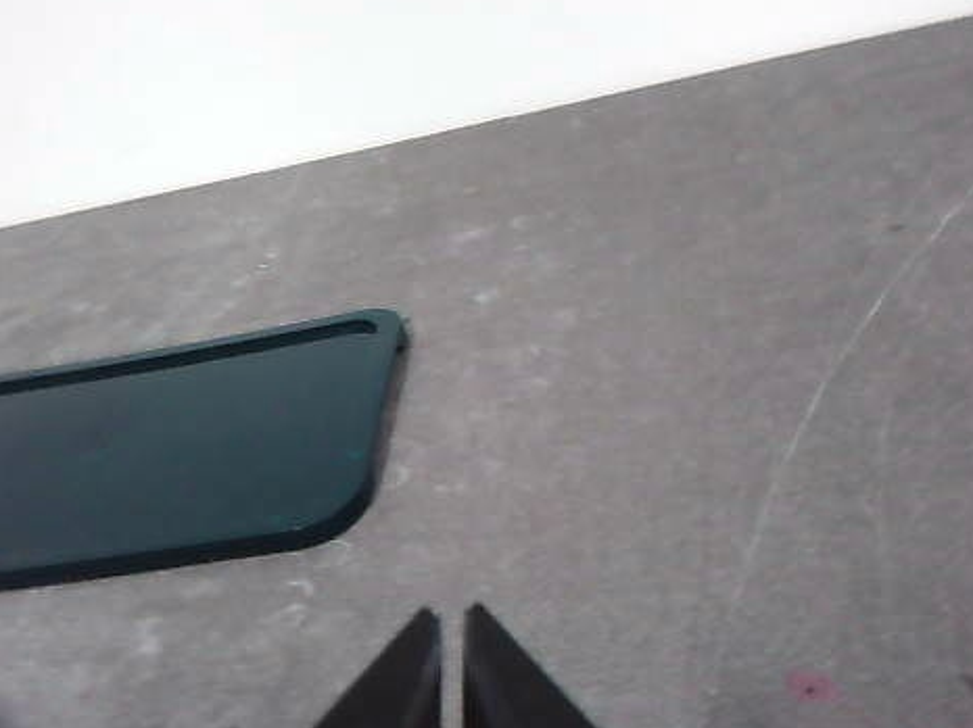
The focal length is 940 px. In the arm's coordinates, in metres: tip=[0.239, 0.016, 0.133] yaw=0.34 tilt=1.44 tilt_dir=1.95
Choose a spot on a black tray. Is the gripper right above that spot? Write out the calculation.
Black tray: at (107, 464)
Where the gripper would land: below the picture
Offset right in the picture ≈ -0.182 m
Offset up in the picture ≈ 0.256 m
Picture right, in the arm's axes = (cos(yaw), sin(yaw)) = (cos(0.34), sin(0.34)) = (0.943, 0.333)
Picture up, in the arm's axes = (-sin(yaw), cos(yaw)) = (-0.333, 0.943)
Move = offset right · picture right + offset up · picture up = -0.182 · (0.943, 0.333) + 0.256 · (-0.333, 0.943) = (-0.257, 0.181) m
Goal = tip + move = (0.239, 0.016) + (-0.257, 0.181) = (-0.018, 0.197) m
Length of the move = √((-0.257)² + 0.181²) = 0.314 m
Lined up (within 0.02 m)? 0.314 ≥ 0.02, so no
